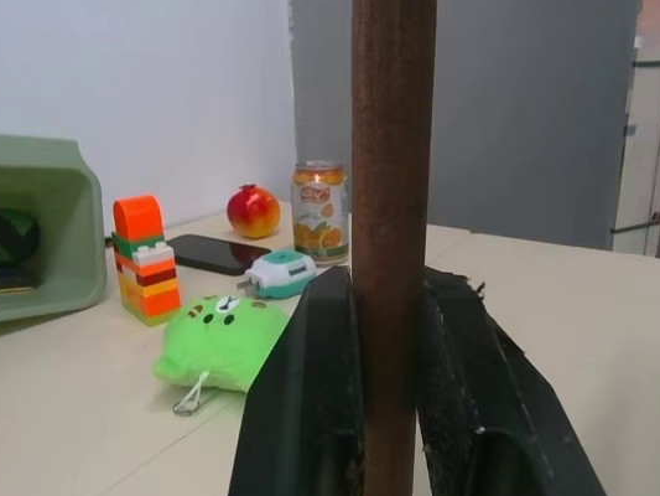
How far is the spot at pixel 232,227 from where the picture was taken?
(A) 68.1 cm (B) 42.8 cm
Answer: A
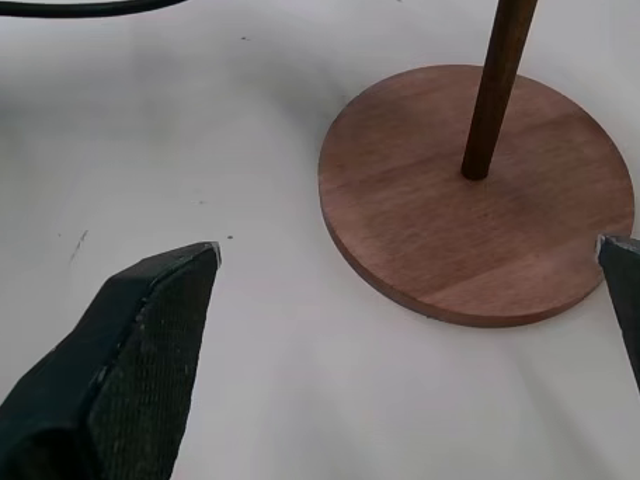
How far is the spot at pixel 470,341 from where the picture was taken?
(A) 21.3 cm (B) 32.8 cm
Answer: A
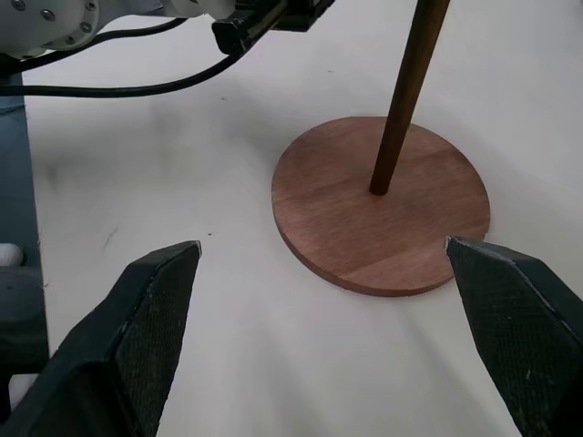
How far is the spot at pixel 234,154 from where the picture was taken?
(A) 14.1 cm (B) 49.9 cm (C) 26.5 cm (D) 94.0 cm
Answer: C
